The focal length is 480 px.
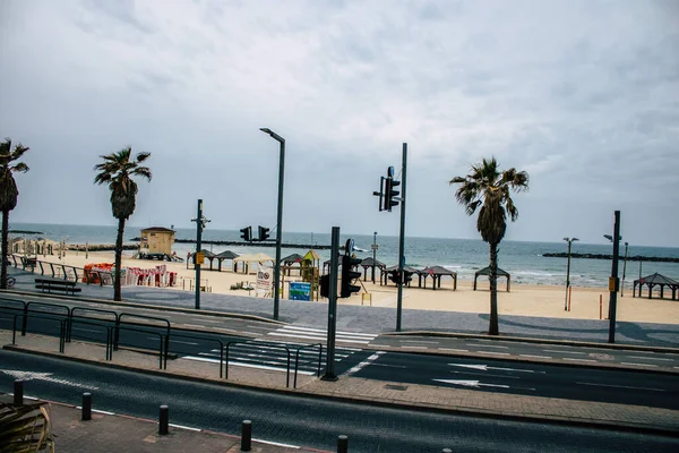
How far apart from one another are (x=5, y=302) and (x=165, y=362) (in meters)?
16.8

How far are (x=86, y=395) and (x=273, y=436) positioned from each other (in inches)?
159

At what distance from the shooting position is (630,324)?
93.3 ft

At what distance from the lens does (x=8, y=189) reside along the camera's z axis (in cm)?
3156

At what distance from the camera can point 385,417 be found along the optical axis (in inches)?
457

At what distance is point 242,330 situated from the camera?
23031mm

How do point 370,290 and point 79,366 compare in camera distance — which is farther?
point 370,290

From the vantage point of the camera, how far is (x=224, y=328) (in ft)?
75.8

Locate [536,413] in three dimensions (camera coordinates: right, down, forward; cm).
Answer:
(489, 464, 1187)

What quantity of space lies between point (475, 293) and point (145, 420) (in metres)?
45.4

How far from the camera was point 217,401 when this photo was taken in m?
12.2

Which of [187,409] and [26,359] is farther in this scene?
[26,359]

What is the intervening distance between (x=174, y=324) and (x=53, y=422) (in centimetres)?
1389

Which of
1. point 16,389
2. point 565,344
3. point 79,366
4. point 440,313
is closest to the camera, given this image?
point 16,389

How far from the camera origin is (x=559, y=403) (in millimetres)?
12930

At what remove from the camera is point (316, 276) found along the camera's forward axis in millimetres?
40594

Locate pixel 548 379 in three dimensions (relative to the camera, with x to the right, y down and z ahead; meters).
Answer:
(6.96, 5.11, 15.97)

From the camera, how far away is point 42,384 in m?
12.7

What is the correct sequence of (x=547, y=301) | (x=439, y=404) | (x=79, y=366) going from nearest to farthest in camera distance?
(x=439, y=404)
(x=79, y=366)
(x=547, y=301)

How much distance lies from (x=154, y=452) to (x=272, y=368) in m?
7.21

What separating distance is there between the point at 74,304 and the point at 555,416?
25927 mm

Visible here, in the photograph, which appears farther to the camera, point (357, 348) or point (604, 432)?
point (357, 348)

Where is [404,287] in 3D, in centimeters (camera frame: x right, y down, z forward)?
(818, 761, 6019)
